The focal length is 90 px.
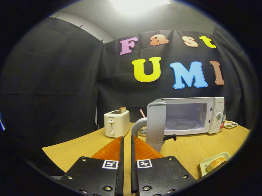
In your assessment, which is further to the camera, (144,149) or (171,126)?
(171,126)

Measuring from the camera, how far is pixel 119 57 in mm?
969

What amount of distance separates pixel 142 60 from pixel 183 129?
0.80m

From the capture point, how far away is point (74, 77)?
0.73 metres

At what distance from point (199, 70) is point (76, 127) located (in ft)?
4.30

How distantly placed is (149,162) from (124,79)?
2.927 feet

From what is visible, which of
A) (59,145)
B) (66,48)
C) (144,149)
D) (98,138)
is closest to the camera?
(144,149)

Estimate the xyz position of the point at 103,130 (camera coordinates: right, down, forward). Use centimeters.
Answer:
(-20.7, 28.4, 60.5)

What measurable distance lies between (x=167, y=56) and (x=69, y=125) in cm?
120.4

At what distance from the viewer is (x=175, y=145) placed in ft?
1.04

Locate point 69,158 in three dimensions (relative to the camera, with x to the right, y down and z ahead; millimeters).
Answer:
(-260, 296, 222)

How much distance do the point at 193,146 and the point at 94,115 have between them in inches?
37.57

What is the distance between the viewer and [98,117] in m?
0.99

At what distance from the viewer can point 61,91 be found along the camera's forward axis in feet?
1.98

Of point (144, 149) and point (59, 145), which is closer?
point (144, 149)

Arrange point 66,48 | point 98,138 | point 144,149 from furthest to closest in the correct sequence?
point 66,48 → point 98,138 → point 144,149

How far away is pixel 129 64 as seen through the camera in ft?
2.97

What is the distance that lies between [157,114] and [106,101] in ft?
2.90

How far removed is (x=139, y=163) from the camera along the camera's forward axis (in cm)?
6.1

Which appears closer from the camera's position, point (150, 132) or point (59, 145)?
point (150, 132)

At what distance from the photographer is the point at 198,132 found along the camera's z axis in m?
0.34

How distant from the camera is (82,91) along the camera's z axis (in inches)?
31.81

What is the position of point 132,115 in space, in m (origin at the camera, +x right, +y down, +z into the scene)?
(0.015, 0.194, 0.859)
